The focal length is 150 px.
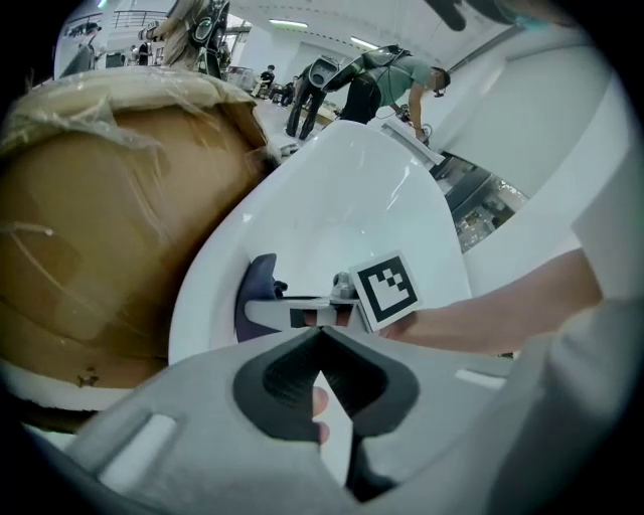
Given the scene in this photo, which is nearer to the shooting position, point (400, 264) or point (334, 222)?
point (400, 264)

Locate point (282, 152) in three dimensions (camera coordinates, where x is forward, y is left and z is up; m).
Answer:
(0.419, 0.126, 0.326)

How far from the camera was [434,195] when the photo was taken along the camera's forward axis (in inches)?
27.64

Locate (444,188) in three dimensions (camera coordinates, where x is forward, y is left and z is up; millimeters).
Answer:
(1136, -1151, 629)

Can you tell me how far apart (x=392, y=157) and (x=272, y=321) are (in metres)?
1.02

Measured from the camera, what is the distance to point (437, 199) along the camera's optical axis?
681 millimetres

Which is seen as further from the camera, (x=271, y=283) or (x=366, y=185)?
(x=366, y=185)

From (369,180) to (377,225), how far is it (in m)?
0.28

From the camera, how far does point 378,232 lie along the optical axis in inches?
34.48

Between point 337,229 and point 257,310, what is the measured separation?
785 millimetres

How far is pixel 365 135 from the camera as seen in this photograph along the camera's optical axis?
2.298 ft

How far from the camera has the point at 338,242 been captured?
85.1 cm

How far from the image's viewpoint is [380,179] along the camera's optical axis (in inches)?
32.18

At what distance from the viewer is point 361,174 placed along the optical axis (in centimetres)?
81.2

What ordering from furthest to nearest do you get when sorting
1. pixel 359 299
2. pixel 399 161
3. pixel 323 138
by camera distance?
pixel 399 161 → pixel 323 138 → pixel 359 299

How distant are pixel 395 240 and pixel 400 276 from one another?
0.76 metres

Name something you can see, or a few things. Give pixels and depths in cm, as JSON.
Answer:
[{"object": "cloth", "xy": [259, 293], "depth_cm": 17.3}, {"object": "tub", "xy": [342, 200], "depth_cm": 86.6}]

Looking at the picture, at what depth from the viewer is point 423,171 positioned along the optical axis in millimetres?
750
